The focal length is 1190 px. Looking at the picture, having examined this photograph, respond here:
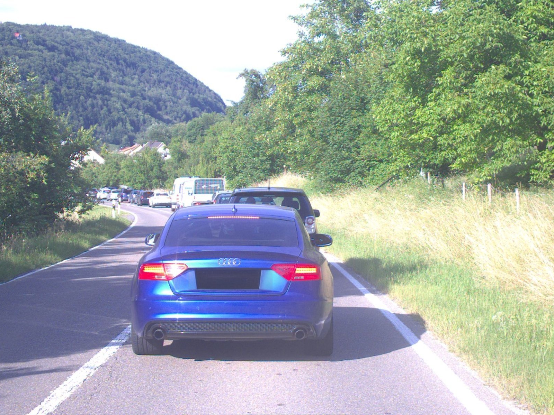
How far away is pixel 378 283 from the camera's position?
66.0 feet

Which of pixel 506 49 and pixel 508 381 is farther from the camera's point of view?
pixel 506 49

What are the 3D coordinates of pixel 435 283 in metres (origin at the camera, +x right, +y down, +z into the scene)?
(2.42, 1.15, 18.19)

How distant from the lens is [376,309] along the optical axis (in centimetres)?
1548

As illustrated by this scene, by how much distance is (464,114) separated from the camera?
110 feet

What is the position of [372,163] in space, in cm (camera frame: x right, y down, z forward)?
(488, -226, 6093)

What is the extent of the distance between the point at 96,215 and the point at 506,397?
36.3 m

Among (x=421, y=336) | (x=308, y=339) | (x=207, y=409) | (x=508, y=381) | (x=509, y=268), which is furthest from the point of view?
(x=509, y=268)

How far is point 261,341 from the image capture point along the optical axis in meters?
9.86

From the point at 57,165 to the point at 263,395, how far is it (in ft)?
93.9

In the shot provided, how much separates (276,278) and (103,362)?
5.93 feet

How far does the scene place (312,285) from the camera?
995cm

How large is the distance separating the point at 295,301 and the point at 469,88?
85.4 ft

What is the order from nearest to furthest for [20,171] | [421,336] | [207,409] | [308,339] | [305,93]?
[207,409] < [308,339] < [421,336] < [20,171] < [305,93]

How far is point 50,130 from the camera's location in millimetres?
36878

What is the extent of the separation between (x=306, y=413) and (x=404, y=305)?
8.28 m

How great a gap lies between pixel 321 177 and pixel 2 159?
39.6 metres

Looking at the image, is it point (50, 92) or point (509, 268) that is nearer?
point (509, 268)

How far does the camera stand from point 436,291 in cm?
1689

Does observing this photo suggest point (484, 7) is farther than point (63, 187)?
No

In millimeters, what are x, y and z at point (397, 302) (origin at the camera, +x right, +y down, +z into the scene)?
(1694, 1321, 16656)

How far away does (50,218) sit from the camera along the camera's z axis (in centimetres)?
3615

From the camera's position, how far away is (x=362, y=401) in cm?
860
